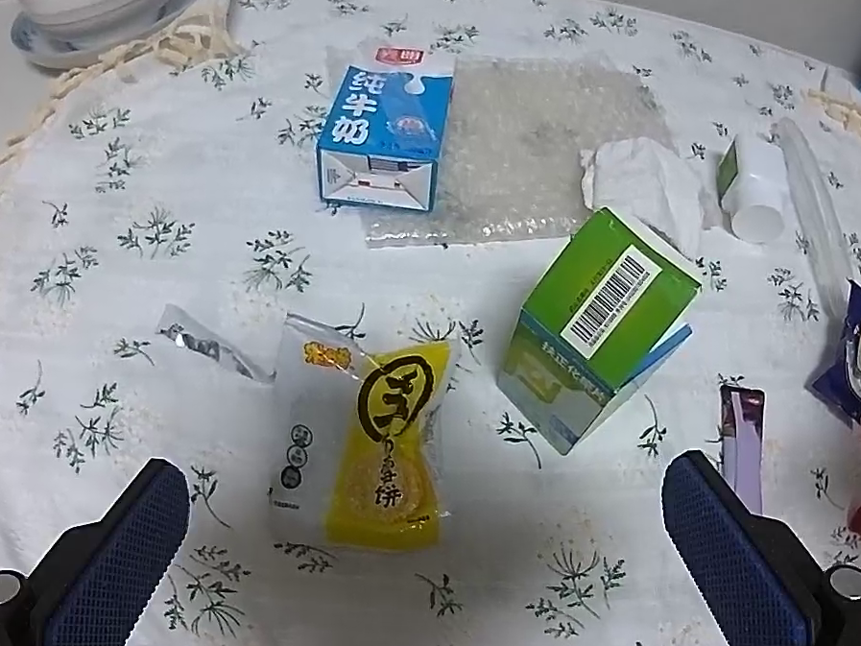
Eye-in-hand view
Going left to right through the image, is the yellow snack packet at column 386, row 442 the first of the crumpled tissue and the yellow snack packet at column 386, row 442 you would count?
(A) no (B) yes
(B) yes
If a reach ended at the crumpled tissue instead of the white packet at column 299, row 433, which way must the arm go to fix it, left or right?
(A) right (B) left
(B) left
